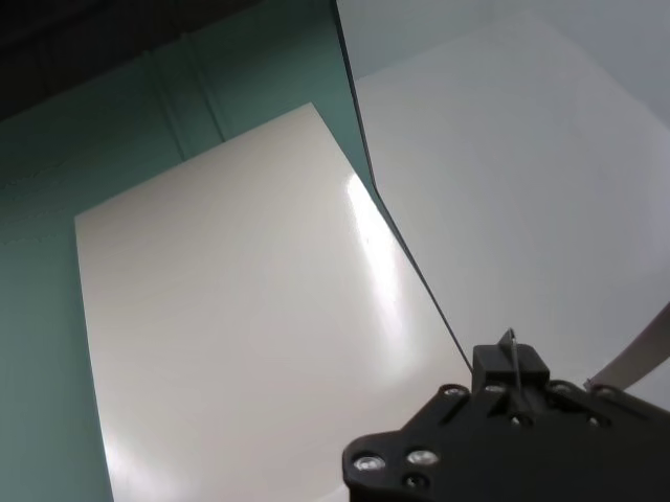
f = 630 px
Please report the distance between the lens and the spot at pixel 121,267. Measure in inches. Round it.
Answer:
Its depth is about 75 in.
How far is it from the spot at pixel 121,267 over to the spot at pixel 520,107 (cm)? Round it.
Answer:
Estimated: 154 cm.
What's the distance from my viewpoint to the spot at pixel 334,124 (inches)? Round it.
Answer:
Close to 81 in.
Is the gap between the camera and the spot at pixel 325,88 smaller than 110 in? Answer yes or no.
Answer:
Yes
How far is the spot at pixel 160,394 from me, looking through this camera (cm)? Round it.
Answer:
About 165 cm.
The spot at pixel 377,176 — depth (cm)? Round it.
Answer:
About 101 cm.
